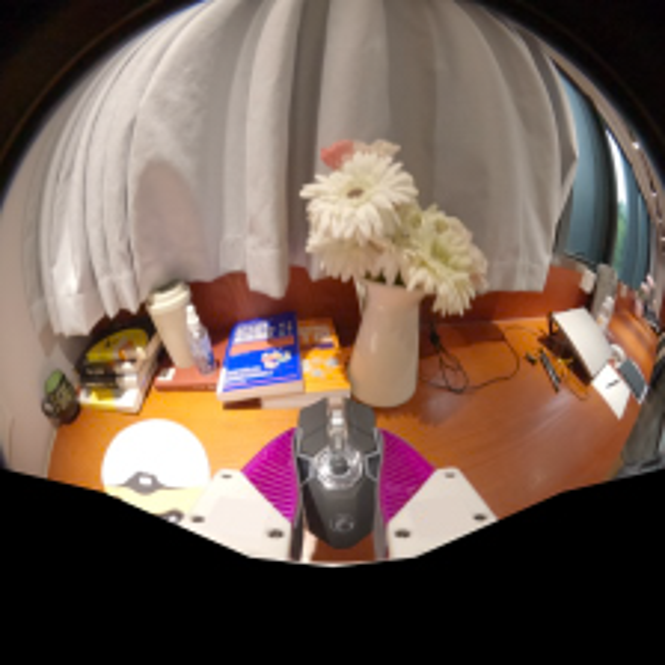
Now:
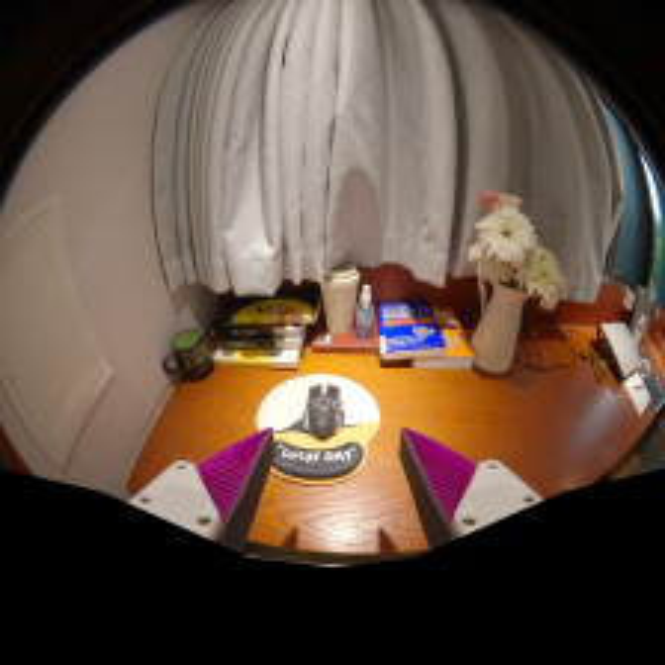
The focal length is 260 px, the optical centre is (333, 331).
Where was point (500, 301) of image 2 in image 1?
[377, 306]
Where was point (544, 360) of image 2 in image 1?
[470, 376]
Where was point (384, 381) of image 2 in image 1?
[223, 429]
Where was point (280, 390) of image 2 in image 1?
[121, 437]
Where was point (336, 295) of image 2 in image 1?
[163, 322]
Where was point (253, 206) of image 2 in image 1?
[68, 236]
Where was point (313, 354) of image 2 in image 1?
[156, 394]
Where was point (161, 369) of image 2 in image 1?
[42, 411]
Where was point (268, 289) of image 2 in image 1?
[82, 327]
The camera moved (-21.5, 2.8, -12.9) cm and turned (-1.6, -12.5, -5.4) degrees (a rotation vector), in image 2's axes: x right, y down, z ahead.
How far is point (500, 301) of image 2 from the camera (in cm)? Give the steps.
Same point in image 1: (377, 306)
Lens distortion: too large to triangulate
Depth by eye ≈ 47.0 cm
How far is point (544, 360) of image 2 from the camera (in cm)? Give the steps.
Same point in image 1: (470, 376)
Lens distortion: too large to triangulate
Depth by eye ≈ 54.5 cm
